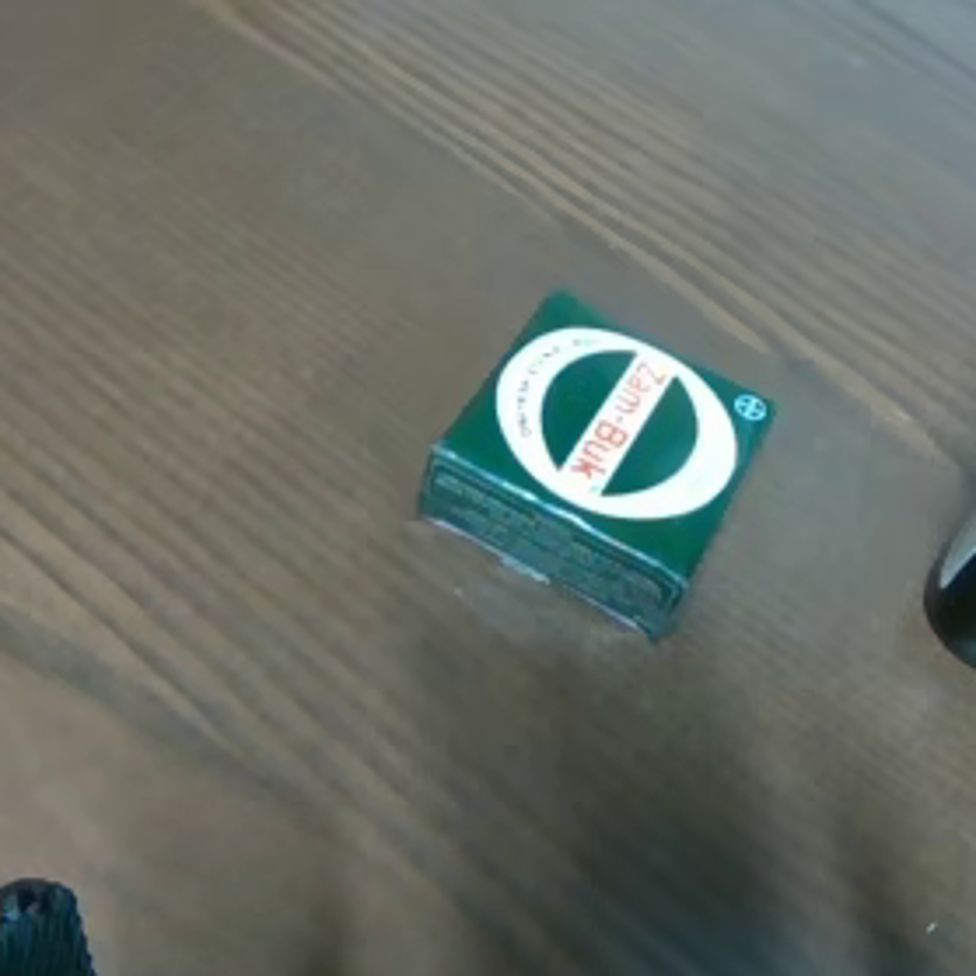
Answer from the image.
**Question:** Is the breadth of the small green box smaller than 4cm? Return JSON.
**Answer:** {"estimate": false}

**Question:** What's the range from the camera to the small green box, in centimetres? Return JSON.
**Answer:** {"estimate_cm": 25.0}

